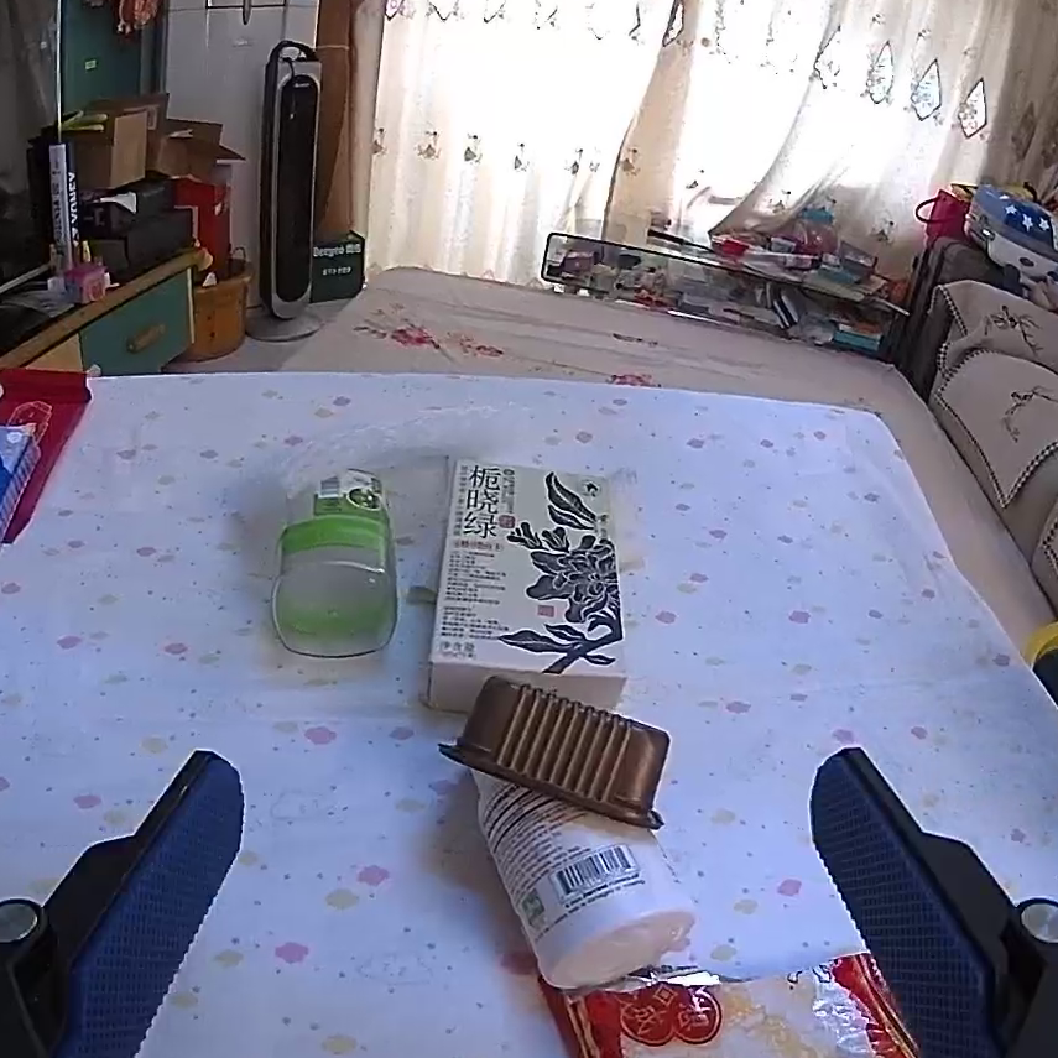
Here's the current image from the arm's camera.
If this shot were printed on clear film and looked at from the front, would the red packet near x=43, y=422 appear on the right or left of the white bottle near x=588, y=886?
left

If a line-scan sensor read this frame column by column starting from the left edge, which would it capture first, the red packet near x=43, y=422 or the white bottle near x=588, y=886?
the red packet

